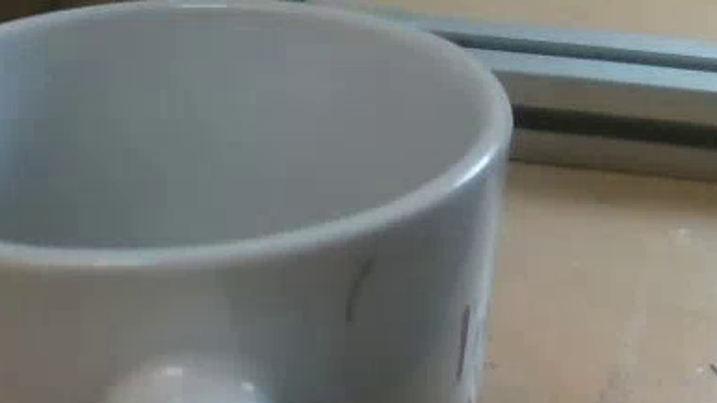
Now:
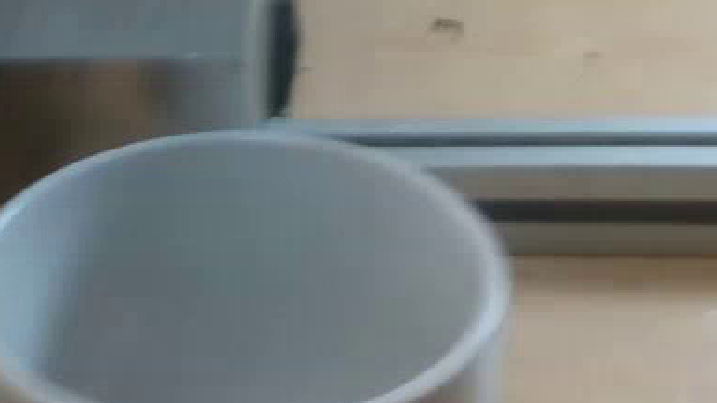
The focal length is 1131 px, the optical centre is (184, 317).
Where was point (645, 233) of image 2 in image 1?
[629, 152]
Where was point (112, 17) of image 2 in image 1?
out of view
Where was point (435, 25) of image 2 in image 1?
out of view
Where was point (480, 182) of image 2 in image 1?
hidden
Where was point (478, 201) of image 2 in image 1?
hidden
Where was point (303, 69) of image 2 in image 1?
out of view
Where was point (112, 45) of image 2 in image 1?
out of view
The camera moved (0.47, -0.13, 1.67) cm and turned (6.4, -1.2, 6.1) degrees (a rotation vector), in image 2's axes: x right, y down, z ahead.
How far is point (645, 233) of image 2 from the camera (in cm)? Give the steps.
In image 1: (629, 152)
Lens distortion: small
Corrected for the turn = (629, 152) rotated by (-6.4, 1.2, -6.1) degrees = (638, 231)
Parallax in x = 638 - 645 = -7 px, too small to triangulate
Depth: about 32.5 cm
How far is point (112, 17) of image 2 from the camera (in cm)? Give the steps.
In image 1: out of view, so can't triangulate
Depth: about 28.9 cm
